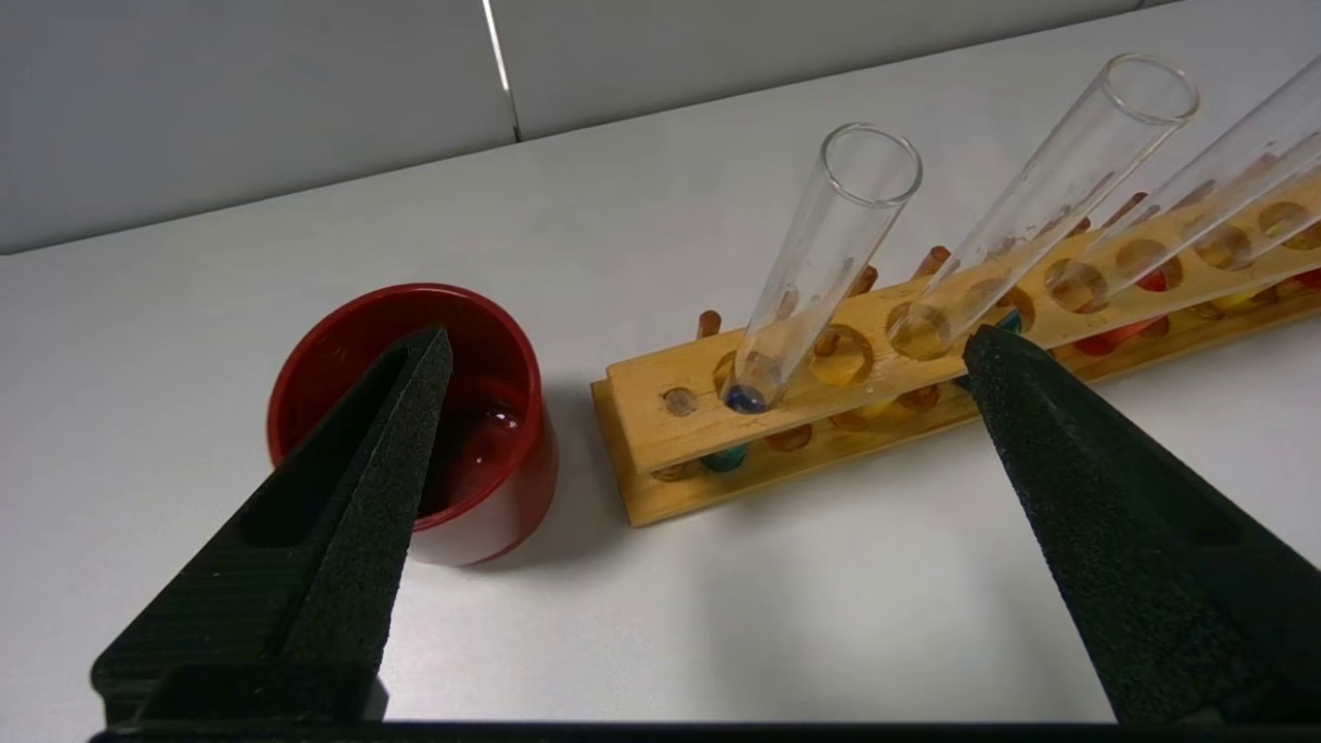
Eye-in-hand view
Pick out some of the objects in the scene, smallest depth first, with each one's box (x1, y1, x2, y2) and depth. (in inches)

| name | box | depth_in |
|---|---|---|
| glass test tube | [889, 54, 1200, 359] | 5.2 |
| glass test tube | [1048, 57, 1321, 312] | 6.4 |
| wooden test tube rack | [591, 175, 1321, 526] | 8.0 |
| red plastic cup | [267, 284, 558, 566] | 8.3 |

